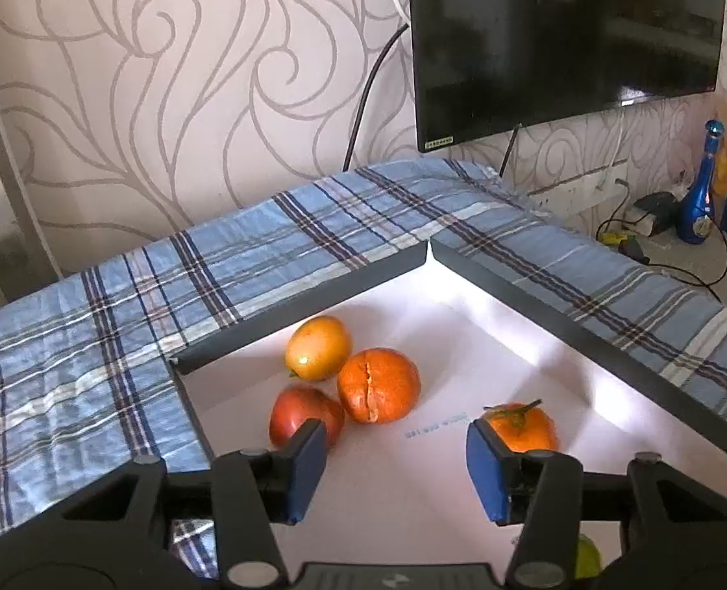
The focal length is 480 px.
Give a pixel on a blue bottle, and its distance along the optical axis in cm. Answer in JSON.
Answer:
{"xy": [700, 196], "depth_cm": 92.1}

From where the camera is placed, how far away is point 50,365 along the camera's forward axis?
0.980 feet

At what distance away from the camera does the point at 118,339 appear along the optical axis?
12.45 inches

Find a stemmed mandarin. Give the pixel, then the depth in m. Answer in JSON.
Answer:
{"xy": [522, 426], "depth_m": 0.180}

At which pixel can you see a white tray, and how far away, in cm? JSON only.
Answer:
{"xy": [541, 342], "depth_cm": 23.9}

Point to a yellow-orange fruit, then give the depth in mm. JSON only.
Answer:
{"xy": [317, 347], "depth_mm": 249}

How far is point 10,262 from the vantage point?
1.270ft

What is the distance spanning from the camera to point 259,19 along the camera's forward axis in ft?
1.525

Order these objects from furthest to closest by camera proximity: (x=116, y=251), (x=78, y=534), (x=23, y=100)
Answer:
1. (x=116, y=251)
2. (x=23, y=100)
3. (x=78, y=534)

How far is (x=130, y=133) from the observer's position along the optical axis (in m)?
0.457

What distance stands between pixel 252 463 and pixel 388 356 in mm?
133

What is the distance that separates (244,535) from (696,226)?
1.207 m

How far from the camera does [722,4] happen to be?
0.766 meters

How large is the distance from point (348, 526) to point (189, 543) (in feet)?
0.248

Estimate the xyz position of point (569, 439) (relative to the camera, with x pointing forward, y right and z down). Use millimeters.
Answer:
(208, 97, 68)

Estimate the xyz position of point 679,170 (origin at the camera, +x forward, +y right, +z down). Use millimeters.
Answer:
(1127, 881, -366)

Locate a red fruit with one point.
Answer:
(304, 417)

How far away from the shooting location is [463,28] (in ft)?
1.650

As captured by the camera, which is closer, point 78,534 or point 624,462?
point 78,534

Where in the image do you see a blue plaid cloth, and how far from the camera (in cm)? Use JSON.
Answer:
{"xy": [74, 352], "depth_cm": 30.8}

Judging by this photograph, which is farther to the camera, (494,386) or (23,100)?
(23,100)

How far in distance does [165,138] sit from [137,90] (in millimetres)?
65

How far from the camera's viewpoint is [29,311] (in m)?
0.327
